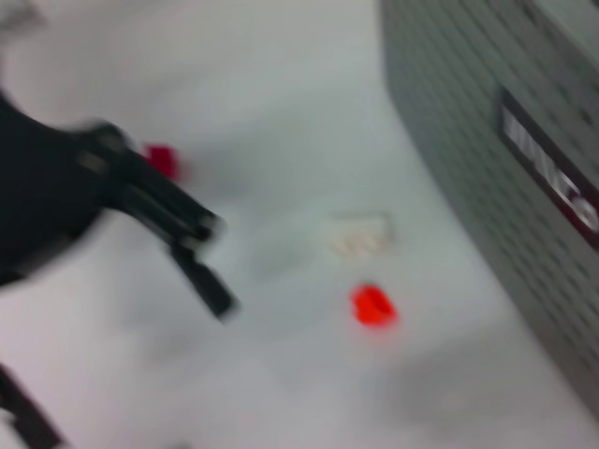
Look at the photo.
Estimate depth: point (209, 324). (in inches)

Around 10.9 inches.

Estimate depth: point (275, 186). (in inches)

Around 12.1 inches.

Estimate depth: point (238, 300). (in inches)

Around 11.0 inches.

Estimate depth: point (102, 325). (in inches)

Around 11.1 inches.

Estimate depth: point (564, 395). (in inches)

Around 9.4 inches.

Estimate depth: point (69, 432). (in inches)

Around 10.3 inches.

